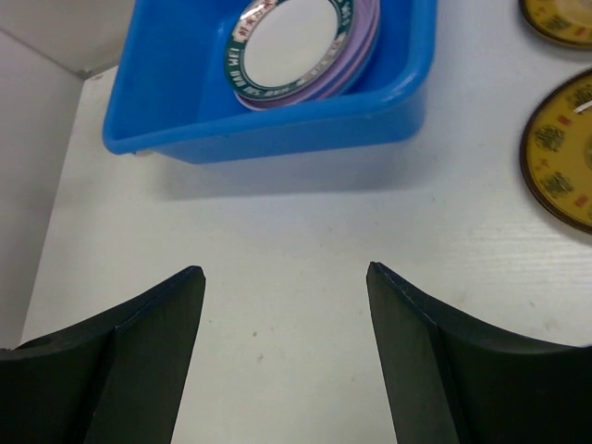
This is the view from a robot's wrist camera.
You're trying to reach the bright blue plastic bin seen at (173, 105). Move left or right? left
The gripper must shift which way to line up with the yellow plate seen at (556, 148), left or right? right
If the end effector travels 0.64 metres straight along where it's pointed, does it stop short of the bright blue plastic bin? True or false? false
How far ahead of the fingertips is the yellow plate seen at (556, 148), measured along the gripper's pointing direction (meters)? 0.16 metres
